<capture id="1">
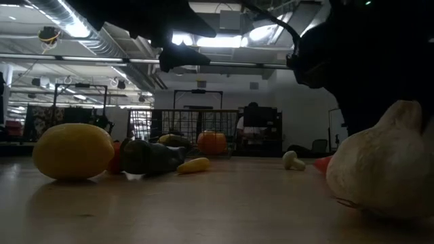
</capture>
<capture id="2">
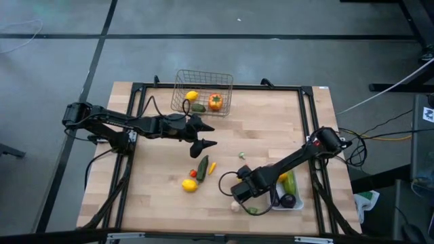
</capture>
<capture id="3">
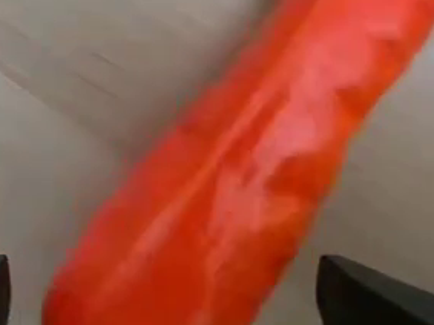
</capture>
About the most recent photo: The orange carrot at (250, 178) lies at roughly 90 millimetres from the camera.
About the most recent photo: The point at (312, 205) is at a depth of 95 millimetres.
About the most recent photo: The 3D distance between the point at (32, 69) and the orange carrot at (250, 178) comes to 57 millimetres.
